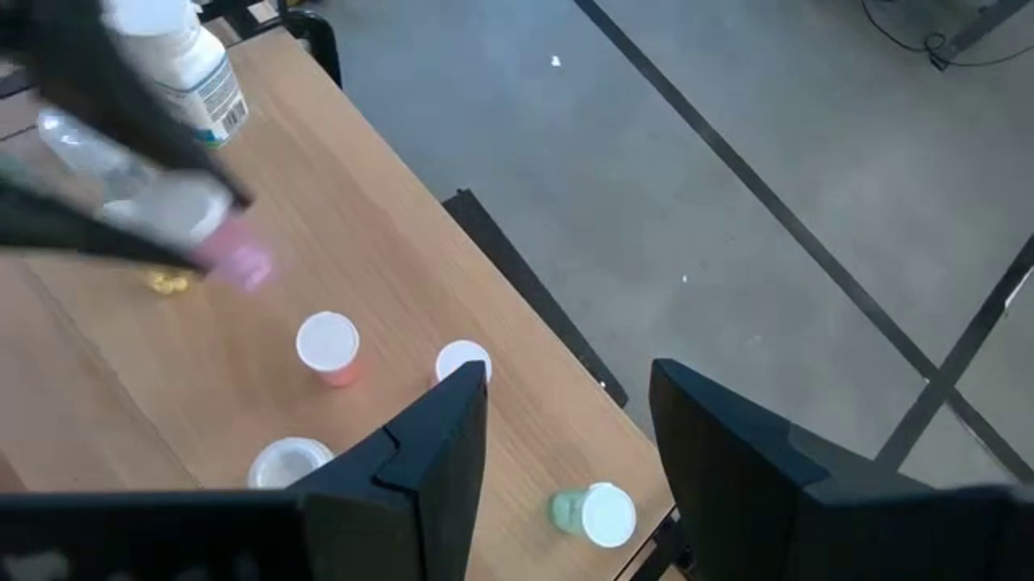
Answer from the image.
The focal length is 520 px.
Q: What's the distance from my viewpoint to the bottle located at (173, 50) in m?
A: Roughly 0.252 metres.
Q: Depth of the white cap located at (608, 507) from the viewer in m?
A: Roughly 0.239 metres.
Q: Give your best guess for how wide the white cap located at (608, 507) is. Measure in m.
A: Roughly 0.025 metres.
